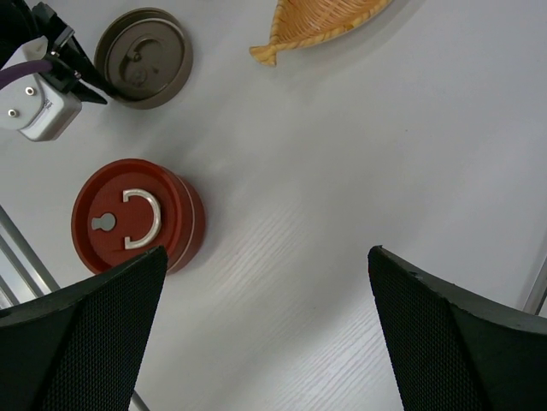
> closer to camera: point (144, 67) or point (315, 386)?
point (315, 386)
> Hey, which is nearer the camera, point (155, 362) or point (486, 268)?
point (486, 268)
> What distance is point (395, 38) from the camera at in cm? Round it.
34
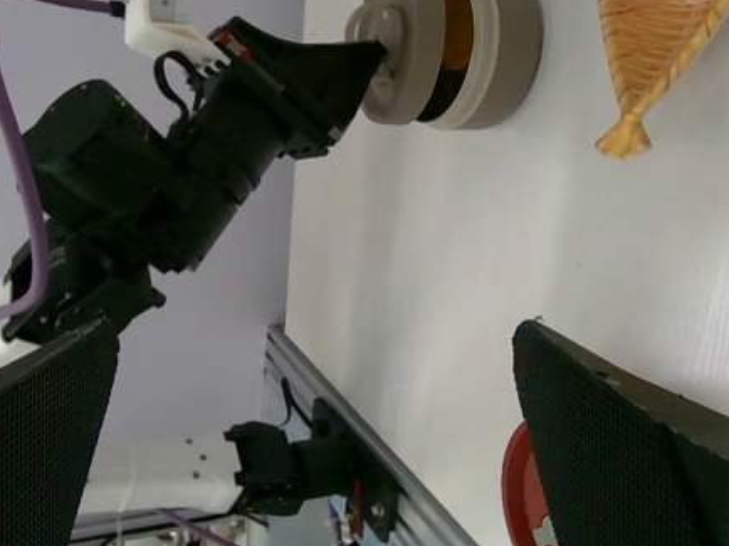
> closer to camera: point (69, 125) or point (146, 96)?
point (69, 125)
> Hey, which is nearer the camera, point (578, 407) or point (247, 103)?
point (578, 407)
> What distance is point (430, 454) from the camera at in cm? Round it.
60
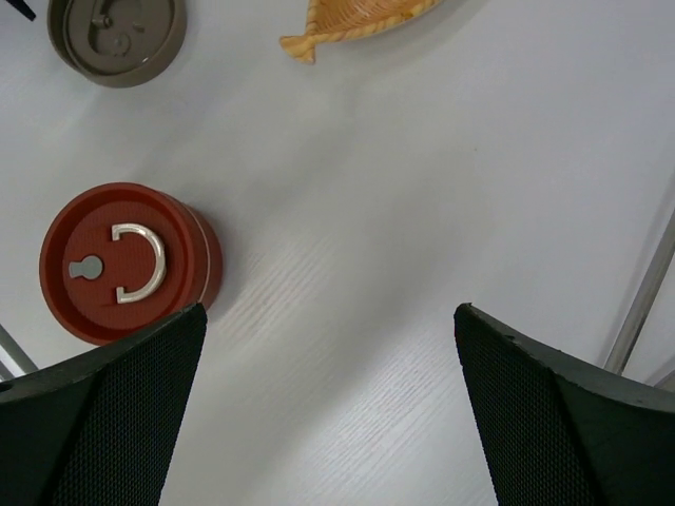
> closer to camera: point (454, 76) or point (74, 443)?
point (74, 443)
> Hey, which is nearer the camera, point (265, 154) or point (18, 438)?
point (18, 438)
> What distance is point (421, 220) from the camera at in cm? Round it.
33
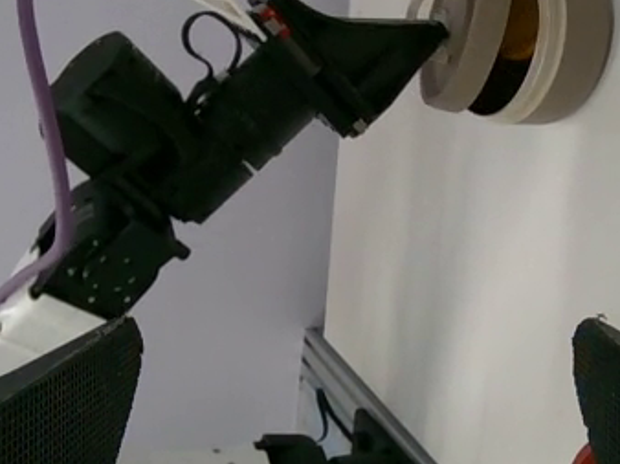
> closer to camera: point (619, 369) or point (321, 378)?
point (619, 369)
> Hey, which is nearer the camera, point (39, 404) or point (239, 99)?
point (39, 404)
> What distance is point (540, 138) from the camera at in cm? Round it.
50
